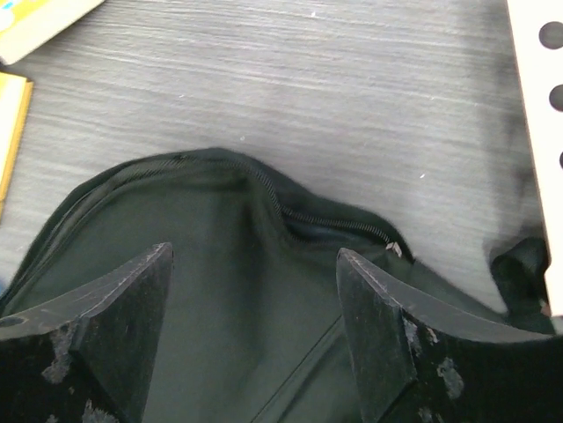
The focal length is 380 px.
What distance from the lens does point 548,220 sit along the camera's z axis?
0.27m

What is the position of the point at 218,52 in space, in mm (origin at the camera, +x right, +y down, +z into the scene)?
(-57, -143, 340)

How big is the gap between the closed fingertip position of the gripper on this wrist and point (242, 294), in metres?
0.14

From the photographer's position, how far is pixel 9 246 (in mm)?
352

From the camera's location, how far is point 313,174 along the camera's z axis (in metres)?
0.33

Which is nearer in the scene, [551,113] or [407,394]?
[407,394]

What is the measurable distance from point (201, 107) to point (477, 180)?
24.2cm

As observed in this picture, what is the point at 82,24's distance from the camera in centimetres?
35.2

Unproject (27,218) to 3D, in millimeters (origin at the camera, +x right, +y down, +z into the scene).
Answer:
(-245, 6, 351)

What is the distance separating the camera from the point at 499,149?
1.037ft

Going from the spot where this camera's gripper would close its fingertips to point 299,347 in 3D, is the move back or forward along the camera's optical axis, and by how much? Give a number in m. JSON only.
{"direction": "forward", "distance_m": 0.122}

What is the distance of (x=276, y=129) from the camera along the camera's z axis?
0.33 m

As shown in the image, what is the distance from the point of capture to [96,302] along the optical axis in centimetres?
8.7

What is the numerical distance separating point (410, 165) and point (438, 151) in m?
0.03

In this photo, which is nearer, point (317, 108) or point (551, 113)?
point (551, 113)

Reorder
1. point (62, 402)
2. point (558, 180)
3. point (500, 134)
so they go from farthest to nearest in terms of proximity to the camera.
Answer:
point (500, 134)
point (558, 180)
point (62, 402)

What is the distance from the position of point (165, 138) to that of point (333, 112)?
0.15 m

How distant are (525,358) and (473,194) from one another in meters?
0.30

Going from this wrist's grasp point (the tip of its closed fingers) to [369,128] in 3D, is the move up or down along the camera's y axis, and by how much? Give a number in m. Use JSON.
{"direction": "up", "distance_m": 0.088}

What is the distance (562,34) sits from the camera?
270mm

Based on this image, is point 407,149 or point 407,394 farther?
point 407,149

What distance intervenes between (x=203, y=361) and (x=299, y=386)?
0.07m

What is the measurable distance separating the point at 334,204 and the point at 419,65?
0.14m

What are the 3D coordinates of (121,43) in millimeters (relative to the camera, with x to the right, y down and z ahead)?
(-150, -158, 348)

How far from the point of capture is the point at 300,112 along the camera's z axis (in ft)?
1.09

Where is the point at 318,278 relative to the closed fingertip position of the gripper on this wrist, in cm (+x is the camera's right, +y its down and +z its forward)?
(3.8, 3.1, 12.7)

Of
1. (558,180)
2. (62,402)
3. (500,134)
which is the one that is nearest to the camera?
(62,402)
